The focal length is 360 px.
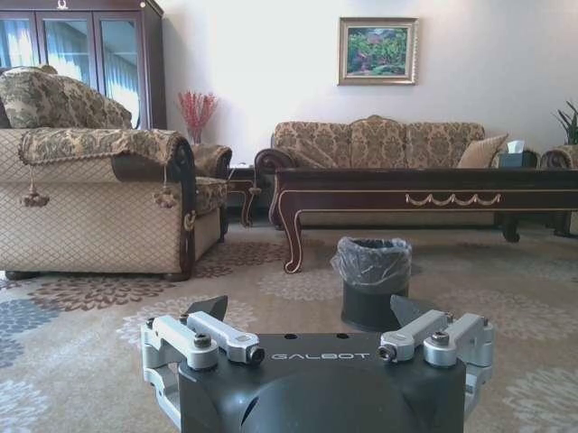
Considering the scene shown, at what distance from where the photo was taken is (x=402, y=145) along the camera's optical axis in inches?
135.35

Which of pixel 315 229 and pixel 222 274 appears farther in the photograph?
pixel 315 229

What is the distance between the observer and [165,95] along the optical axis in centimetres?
365.0

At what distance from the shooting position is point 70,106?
1683 mm

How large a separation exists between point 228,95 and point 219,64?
0.31 m

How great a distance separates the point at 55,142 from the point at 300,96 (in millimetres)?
2693

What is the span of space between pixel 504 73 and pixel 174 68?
3.37m

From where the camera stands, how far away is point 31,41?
3214mm

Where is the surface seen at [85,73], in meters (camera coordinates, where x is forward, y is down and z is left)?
(3.290, -1.384, 1.915)

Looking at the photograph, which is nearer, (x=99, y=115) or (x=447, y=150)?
(x=99, y=115)

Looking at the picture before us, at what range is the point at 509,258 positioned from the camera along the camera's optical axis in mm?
2002

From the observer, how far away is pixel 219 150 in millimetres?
2278

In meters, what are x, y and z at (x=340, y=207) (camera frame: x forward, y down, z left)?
(1.699, -0.065, -0.239)

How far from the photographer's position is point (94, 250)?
155.3 centimetres

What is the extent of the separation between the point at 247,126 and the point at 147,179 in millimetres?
2421

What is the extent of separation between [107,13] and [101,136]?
2.54m

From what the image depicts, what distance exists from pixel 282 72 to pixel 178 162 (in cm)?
251.9

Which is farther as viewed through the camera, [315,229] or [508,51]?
[508,51]

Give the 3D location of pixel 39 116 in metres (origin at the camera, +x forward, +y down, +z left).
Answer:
(1.492, -0.444, 1.064)

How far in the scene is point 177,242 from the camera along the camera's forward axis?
1.56 m

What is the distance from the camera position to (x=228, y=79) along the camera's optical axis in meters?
3.65

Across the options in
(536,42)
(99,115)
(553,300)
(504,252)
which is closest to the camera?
(553,300)

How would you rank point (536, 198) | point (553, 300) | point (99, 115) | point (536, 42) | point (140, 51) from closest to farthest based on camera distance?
1. point (553, 300)
2. point (536, 198)
3. point (99, 115)
4. point (140, 51)
5. point (536, 42)
